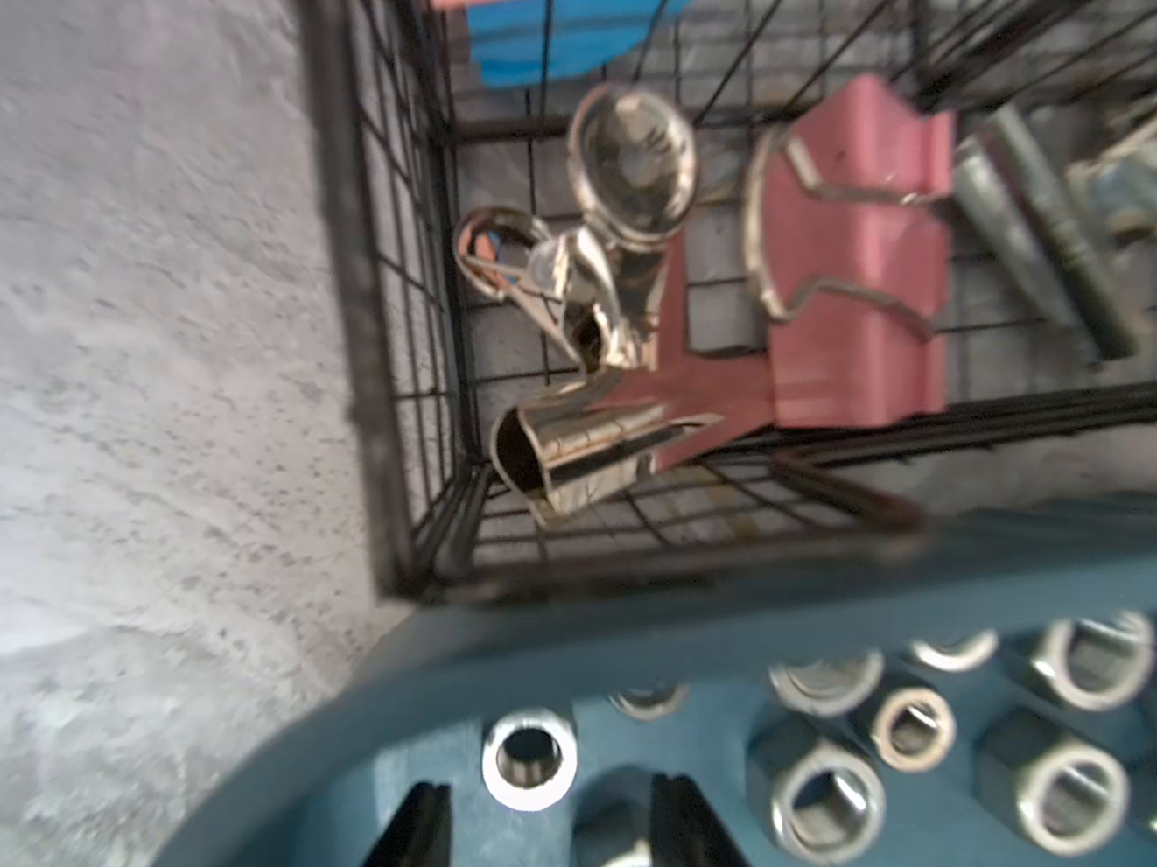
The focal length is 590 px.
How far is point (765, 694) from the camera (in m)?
0.126
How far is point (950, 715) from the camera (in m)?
0.131
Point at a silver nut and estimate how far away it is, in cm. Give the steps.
Position in the image: (1052, 786)
Opposite edges: (1023, 835), (1077, 735)
Size in pixels = √((1077 − 1023)² + (835 − 735)²) = 114 px
Actual size ≈ 2.3 cm
Depth = focal length × actual size ÷ size in pixels = 590 × 2.3 ÷ 114 = 11.9 cm
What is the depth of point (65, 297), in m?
0.107
